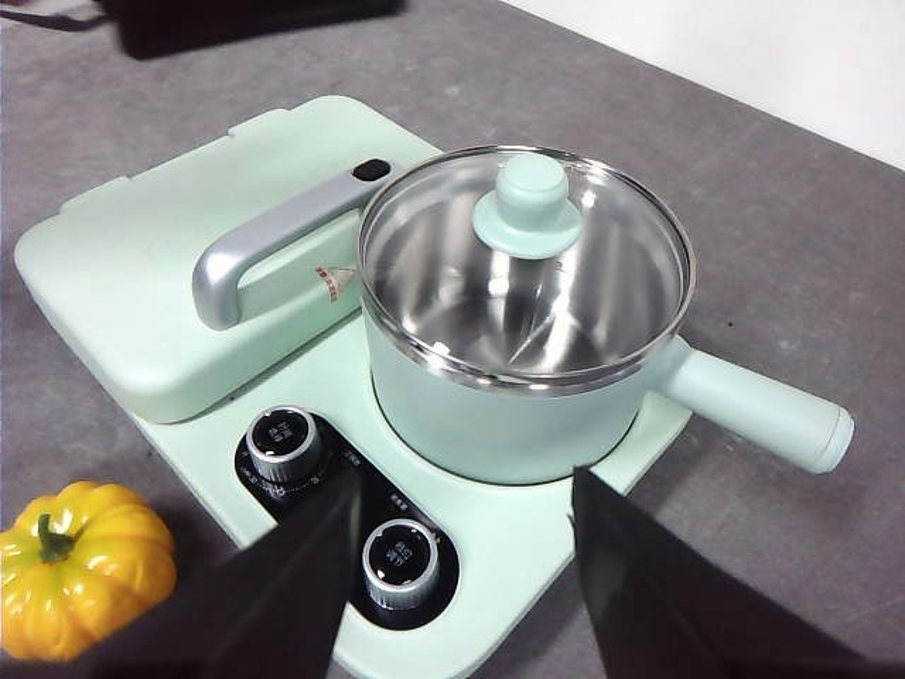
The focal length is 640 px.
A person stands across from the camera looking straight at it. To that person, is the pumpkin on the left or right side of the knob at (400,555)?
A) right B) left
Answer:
A)
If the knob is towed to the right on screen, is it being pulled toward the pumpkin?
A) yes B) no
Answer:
B)
